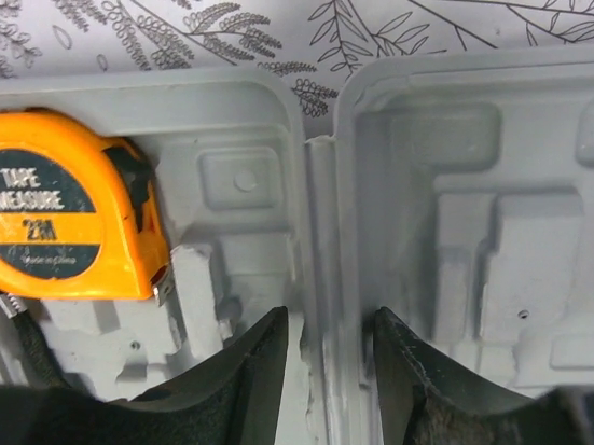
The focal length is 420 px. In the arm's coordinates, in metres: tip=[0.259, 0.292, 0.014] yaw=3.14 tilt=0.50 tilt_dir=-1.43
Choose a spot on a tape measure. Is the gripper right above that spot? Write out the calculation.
Tape measure: pixel (72, 231)
Where the gripper would land: (329, 316)
Gap right in the picture: about -0.073 m
Gap up in the picture: about 0.037 m
Picture right, in the arm's axes = (cos(yaw), sin(yaw)) = (cos(3.14), sin(3.14)) = (-1.000, 0.002)
Picture up, in the arm's axes = (-sin(yaw), cos(yaw)) = (-0.002, -1.000)
Move = gap right * picture right + gap up * picture up = -0.073 * (-1.000, 0.002) + 0.037 * (-0.002, -1.000) = (0.073, -0.037) m
New position = tip + move = (0.259, 0.292) + (0.073, -0.037) = (0.332, 0.255) m
Length of the move = sqrt(0.073^2 + (-0.037)^2) = 0.082 m
Lined up (within 0.02 m)? 0.082 >= 0.02, so no
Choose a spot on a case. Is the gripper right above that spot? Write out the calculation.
Case: pixel (484, 198)
Where the gripper would land: (329, 316)
Gap right in the picture: about 0.048 m
Gap up in the picture: about 0.044 m
Picture right, in the arm's axes = (cos(yaw), sin(yaw)) = (cos(3.14), sin(3.14)) = (-1.000, 0.002)
Picture up, in the arm's axes = (-sin(yaw), cos(yaw)) = (-0.002, -1.000)
Move = gap right * picture right + gap up * picture up = 0.048 * (-1.000, 0.002) + 0.044 * (-0.002, -1.000) = (-0.048, -0.044) m
New position = tip + move = (0.259, 0.292) + (-0.048, -0.044) = (0.211, 0.248) m
Length of the move = sqrt((-0.048)^2 + (-0.044)^2) = 0.065 m
Lined up (within 0.02 m)? 0.065 >= 0.02, so no
